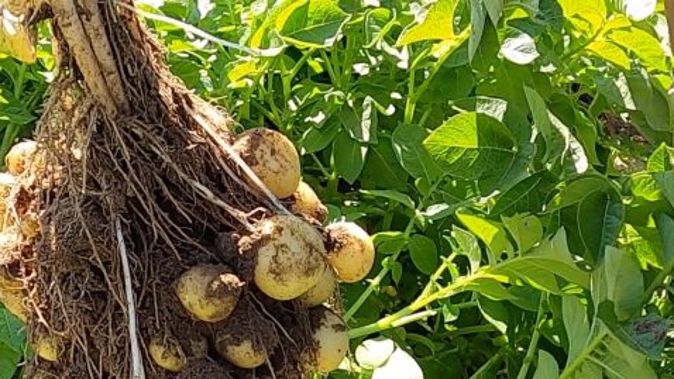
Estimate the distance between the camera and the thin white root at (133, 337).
90.4 cm

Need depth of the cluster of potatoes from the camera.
89.3 cm

